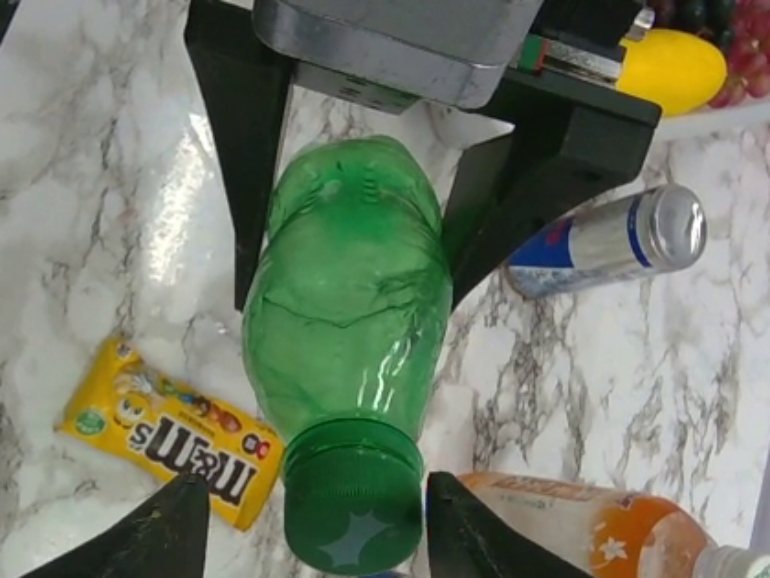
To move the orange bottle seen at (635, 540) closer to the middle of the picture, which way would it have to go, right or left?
Left

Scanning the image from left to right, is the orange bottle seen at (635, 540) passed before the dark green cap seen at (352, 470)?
No

